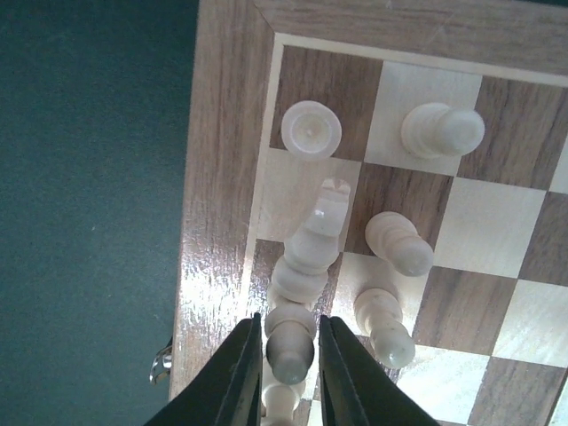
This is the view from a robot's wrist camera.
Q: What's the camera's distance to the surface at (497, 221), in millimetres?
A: 112 millimetres.
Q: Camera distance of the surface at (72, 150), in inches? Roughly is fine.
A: 5 inches.
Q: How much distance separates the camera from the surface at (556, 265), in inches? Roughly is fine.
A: 5 inches.
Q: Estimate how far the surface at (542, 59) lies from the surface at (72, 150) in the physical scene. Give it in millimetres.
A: 165 millimetres.
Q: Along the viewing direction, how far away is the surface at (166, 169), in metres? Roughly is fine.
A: 0.14 metres.
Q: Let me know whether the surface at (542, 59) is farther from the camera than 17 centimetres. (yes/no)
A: No.
